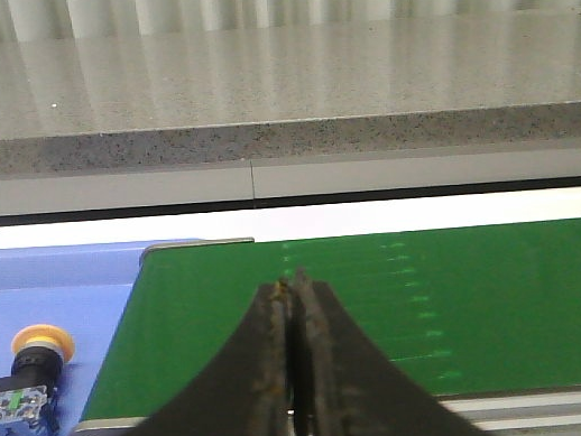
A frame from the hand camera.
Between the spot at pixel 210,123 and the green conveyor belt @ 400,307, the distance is 30 cm.
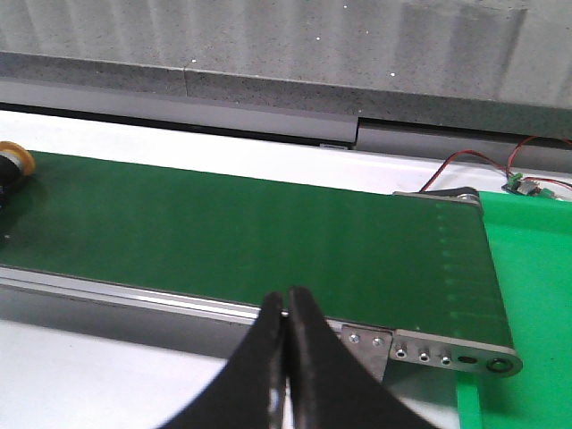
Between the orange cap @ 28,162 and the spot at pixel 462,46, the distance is 59 cm.
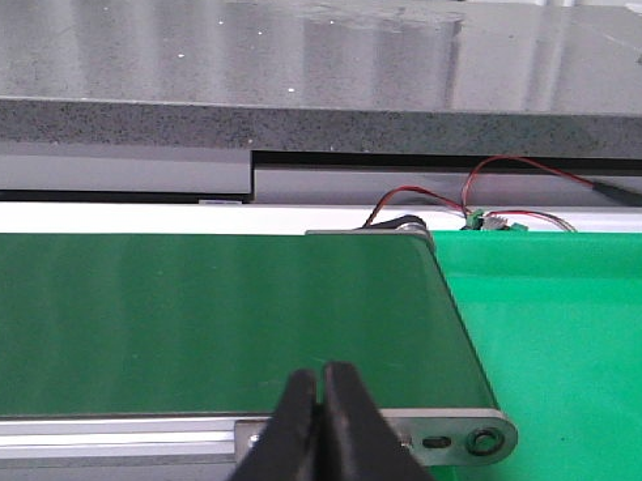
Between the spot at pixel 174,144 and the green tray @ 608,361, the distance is 36 cm.
